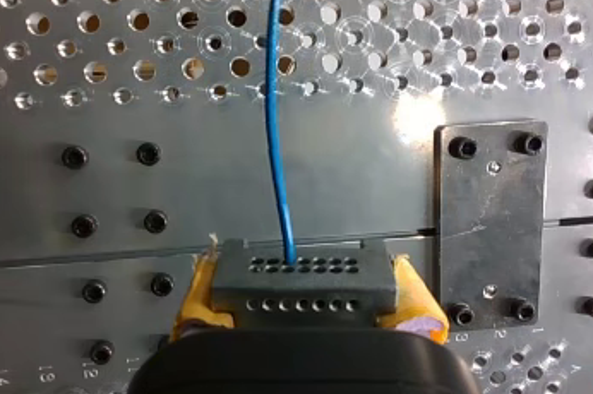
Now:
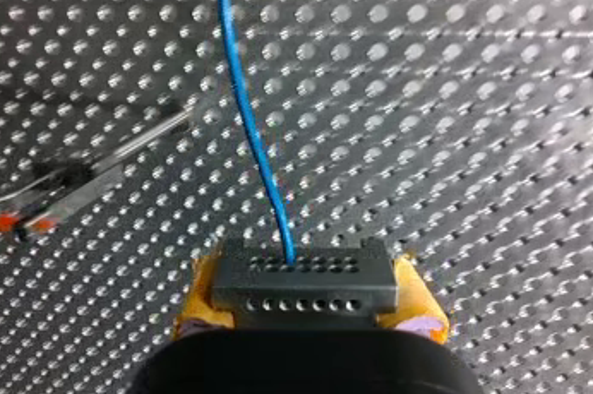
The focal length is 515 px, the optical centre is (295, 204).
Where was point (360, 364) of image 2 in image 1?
on the gripper
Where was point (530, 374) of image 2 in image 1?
out of view
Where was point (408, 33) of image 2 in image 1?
out of view
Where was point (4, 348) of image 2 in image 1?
out of view
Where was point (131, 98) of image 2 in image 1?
out of view
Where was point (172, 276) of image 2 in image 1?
out of view
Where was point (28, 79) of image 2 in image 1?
out of view
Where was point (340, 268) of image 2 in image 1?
on the gripper
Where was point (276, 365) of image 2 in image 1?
on the gripper
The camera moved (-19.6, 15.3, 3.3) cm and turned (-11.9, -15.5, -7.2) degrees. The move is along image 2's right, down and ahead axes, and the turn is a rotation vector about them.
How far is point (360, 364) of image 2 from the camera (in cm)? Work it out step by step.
Match in image 1: it moves with the camera, so can't triangulate
Estimated depth ≈ 7.8 cm
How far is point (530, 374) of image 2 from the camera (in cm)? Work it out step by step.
Match in image 1: out of view, so can't triangulate
Estimated depth ≈ 34.9 cm
